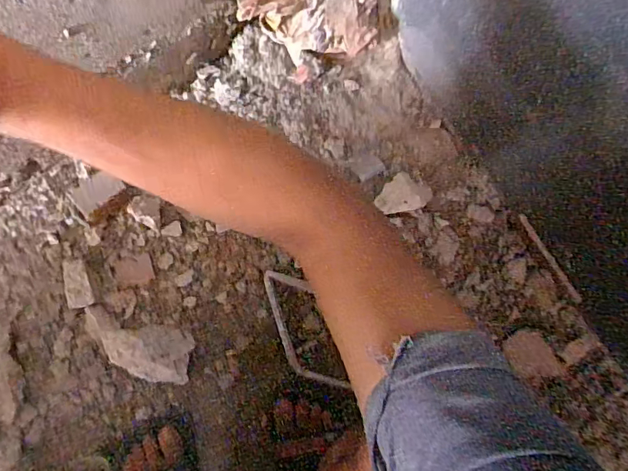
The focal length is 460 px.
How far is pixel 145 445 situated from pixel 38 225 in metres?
0.34

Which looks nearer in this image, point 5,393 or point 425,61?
point 5,393

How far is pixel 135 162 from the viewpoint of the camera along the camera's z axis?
290mm

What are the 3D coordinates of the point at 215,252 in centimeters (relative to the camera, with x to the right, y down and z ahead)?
(-14.3, 2.4, 66.5)

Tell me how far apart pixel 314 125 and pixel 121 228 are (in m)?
0.32

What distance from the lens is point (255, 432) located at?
642mm

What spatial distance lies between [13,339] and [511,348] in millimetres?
700

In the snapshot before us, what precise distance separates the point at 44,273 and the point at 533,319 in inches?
27.79

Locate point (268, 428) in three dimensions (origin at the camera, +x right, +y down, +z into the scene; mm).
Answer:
(-64, 268, 642)

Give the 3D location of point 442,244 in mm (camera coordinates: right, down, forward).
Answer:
(191, 13, 684)

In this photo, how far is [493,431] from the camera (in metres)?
0.23

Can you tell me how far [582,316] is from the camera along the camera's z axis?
676 millimetres

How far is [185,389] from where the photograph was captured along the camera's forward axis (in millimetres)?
648

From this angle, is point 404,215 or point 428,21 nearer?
point 428,21

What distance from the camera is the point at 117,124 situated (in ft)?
0.91

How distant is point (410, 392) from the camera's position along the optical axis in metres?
0.25

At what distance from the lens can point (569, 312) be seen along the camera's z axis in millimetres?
677

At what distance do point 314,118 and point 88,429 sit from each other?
0.54 metres

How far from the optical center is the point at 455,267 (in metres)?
0.69

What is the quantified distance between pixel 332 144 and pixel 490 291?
0.32m
